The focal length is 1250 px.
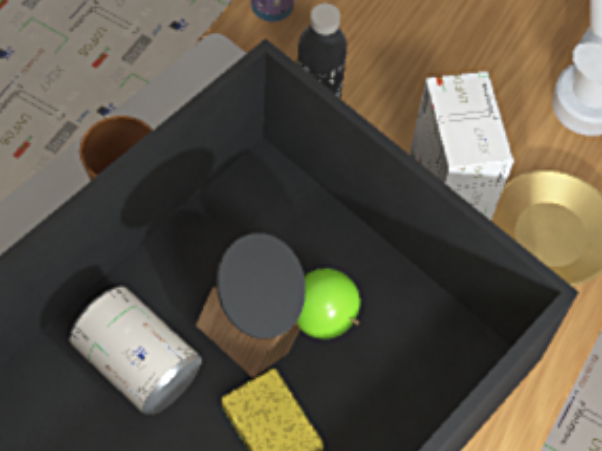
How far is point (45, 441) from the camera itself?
4.045ft

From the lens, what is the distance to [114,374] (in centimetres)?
121.0

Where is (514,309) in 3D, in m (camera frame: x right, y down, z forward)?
(0.211, 0.083, 1.231)

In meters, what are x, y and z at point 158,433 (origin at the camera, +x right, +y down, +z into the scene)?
(-0.137, 0.200, 1.240)

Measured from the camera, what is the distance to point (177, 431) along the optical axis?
4.074 ft

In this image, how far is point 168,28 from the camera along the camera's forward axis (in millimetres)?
2443

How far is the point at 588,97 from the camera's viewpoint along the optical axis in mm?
1384

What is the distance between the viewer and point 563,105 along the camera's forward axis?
4.597 feet

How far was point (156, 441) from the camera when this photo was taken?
48.68 inches

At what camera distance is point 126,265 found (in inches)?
51.95

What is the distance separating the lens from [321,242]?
1.340 m
